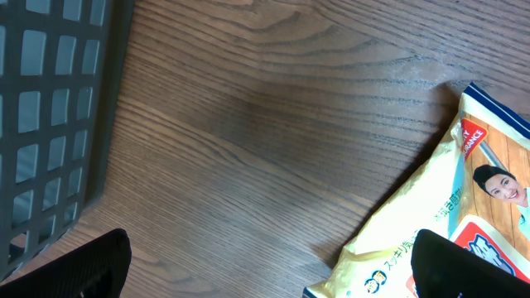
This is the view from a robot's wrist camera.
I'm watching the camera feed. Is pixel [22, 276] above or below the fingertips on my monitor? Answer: Below.
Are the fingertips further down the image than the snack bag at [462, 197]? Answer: Yes.
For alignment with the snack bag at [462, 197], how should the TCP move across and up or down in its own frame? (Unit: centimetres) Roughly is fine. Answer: Right 14 cm / down 4 cm.
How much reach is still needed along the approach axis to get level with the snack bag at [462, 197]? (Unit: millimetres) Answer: 79 mm.
